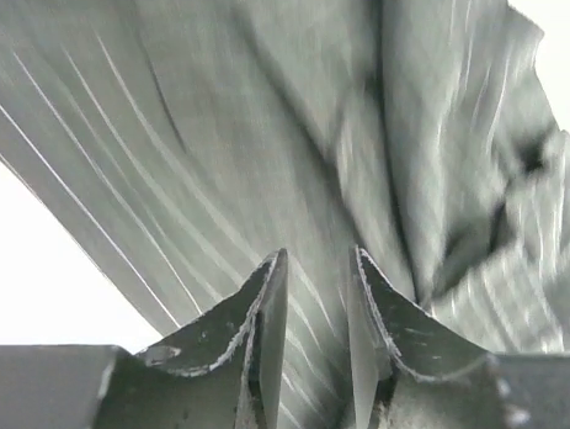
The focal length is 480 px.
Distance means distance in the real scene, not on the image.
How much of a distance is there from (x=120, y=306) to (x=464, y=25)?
0.216m

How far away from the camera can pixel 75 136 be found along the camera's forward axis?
0.184 m

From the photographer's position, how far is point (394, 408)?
0.063m

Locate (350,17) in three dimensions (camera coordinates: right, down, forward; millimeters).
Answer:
(31, -93, 225)

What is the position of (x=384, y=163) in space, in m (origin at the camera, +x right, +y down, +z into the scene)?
(0.052, -0.027, 0.247)

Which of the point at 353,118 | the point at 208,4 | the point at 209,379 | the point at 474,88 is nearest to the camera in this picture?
the point at 209,379

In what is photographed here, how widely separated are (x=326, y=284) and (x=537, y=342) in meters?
0.185

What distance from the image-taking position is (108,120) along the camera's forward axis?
18.8 centimetres

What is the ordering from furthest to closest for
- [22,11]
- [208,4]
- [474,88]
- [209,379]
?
[474,88] > [208,4] > [22,11] > [209,379]

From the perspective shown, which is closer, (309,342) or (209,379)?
(209,379)

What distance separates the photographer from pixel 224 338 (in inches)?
3.28

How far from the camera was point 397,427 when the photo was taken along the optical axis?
0.201ft

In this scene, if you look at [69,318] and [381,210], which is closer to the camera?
[69,318]

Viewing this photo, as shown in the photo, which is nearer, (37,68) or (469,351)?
(469,351)

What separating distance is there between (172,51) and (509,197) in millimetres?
218

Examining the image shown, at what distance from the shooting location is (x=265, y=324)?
10.0 centimetres

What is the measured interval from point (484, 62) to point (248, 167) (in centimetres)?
15.1

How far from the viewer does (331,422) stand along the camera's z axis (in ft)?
0.880

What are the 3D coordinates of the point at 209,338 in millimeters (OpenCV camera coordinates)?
(-13, 21, 83)

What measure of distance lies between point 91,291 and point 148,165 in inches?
2.17

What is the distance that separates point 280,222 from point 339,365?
90 mm

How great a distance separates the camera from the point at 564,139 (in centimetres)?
30.8

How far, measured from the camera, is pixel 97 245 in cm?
19.7
